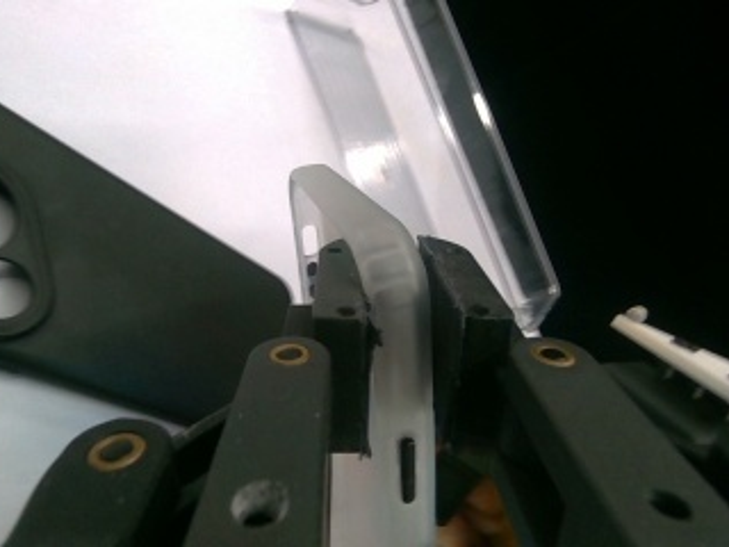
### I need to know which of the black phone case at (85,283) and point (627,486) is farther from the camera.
I'd go with the black phone case at (85,283).

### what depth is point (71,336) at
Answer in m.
Close to 0.148 meters.

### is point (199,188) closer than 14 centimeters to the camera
no

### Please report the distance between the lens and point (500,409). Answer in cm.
Approximately 8.2 centimeters.

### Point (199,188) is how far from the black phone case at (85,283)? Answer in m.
It's about 0.079 meters.

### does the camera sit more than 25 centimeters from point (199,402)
no

